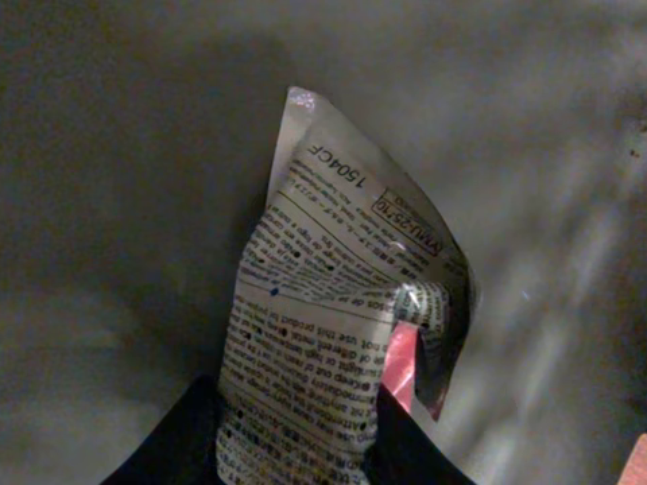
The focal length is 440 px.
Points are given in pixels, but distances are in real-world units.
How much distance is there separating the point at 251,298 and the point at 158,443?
0.028 meters

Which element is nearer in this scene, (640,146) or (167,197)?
(167,197)

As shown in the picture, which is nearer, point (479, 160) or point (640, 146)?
point (479, 160)

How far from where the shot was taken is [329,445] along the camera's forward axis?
7.1 centimetres

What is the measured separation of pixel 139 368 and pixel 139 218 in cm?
3.2

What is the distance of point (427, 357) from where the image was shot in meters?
0.098

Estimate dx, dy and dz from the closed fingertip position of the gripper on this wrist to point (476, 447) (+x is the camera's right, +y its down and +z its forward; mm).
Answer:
(53, 27, 38)

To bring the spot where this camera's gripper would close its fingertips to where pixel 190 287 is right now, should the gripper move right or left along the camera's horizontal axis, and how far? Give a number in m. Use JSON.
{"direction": "left", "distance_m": 0.021}

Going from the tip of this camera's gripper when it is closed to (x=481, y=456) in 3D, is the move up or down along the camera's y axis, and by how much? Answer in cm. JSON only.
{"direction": "down", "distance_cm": 3.0}

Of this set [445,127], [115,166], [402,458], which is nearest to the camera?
[402,458]

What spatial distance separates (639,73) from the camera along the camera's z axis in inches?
5.31

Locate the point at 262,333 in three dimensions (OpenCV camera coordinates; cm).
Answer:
(-1.1, 1.6, 7.7)

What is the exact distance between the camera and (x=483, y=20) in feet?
0.371

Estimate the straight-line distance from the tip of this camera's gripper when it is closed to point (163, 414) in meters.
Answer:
0.028

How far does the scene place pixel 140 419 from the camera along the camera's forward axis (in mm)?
93

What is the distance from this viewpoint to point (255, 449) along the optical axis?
0.077 meters

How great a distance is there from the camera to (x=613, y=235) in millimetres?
142

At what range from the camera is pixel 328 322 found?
0.232 feet

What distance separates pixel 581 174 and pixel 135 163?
0.123 meters

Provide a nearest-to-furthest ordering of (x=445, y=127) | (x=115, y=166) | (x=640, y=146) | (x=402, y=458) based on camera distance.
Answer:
(x=402, y=458) → (x=115, y=166) → (x=445, y=127) → (x=640, y=146)

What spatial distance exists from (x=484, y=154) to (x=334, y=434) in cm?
8.4

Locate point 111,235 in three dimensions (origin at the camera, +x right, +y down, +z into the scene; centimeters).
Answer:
(-4.3, -0.1, 8.5)

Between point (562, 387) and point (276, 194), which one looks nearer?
point (276, 194)

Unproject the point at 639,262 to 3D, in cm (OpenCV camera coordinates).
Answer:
(9.9, 0.6, 14.4)

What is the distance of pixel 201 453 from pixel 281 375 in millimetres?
20

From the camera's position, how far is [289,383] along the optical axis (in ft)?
0.241
